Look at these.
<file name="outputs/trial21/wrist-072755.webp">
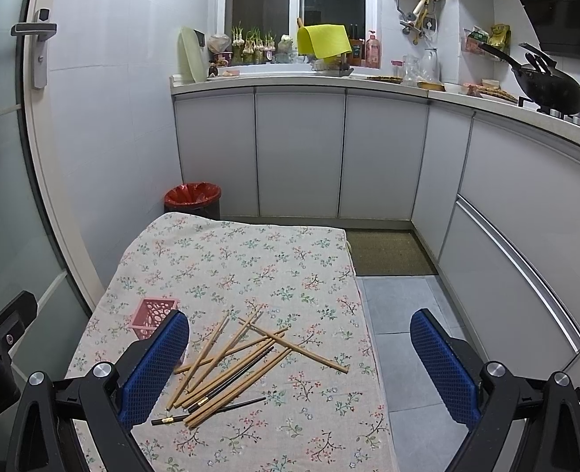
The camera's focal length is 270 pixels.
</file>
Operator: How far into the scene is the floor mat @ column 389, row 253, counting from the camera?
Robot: 1.248 meters.
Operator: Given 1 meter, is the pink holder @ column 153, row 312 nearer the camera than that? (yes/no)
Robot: Yes.
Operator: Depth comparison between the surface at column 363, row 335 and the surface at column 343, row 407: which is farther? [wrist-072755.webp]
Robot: The surface at column 363, row 335.
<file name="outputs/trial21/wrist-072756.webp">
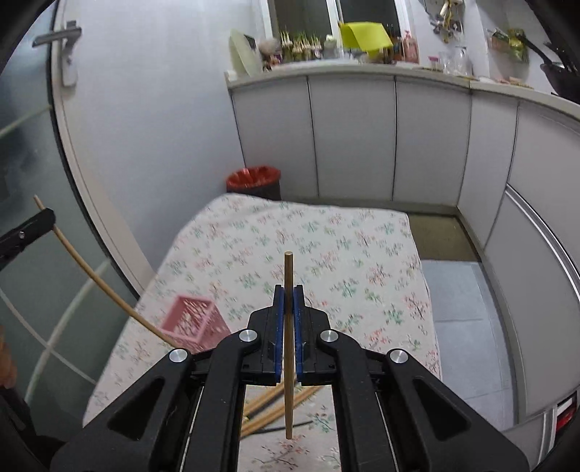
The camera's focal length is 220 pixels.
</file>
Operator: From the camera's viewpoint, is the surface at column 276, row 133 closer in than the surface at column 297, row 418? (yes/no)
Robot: No.
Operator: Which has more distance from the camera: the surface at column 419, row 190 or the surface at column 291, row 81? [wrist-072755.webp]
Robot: The surface at column 419, row 190.
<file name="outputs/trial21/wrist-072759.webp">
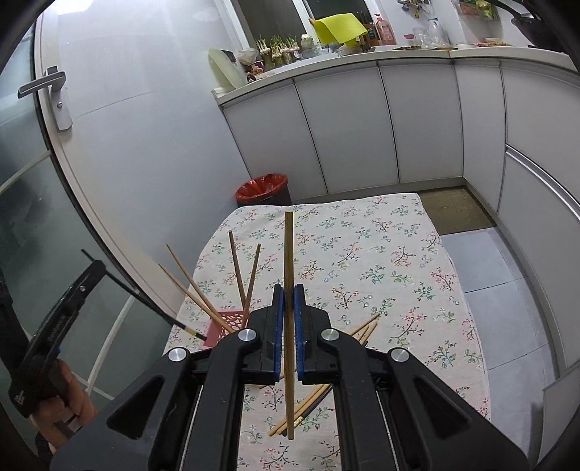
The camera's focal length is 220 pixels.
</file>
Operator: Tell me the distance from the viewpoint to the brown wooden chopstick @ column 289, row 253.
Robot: 0.134 meters.
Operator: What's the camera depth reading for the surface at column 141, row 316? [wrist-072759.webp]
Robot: 0.401 meters.
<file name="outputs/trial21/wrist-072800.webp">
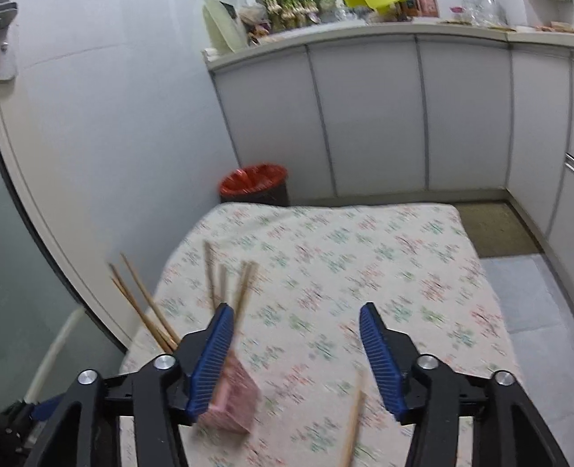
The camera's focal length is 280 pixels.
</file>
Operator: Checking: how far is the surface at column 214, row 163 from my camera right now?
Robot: 0.999 meters.
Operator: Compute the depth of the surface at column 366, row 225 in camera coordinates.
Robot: 0.555 meters.
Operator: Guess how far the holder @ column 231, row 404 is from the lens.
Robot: 0.242 meters.
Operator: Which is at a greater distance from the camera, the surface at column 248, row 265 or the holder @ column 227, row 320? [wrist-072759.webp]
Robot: The surface at column 248, row 265.
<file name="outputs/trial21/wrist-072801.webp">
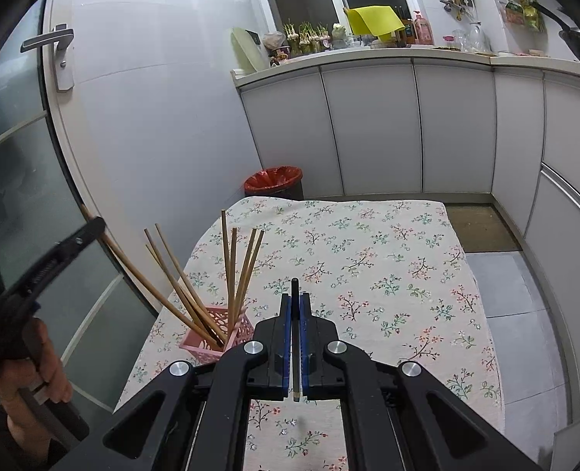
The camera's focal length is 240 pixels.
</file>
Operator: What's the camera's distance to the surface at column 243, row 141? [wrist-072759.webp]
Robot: 1.090 meters.
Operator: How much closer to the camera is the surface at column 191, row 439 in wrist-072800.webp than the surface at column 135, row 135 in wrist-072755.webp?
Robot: 0.583 meters.
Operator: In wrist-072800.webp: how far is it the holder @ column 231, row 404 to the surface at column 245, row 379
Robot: 0.048 meters.
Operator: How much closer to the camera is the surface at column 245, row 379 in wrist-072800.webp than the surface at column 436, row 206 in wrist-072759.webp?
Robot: 0.667 meters.
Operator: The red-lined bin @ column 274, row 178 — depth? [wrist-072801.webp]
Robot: 1.095 meters.
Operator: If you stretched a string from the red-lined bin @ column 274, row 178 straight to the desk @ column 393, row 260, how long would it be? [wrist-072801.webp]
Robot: 0.795 meters.
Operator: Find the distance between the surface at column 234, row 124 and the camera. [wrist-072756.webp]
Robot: 1.029 meters.
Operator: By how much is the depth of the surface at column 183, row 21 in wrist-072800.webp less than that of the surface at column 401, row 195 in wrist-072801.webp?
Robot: 0.317 meters.
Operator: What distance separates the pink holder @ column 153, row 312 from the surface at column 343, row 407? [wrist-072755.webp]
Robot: 0.373 meters.
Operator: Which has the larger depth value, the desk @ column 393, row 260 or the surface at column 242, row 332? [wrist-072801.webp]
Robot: The desk @ column 393, row 260.
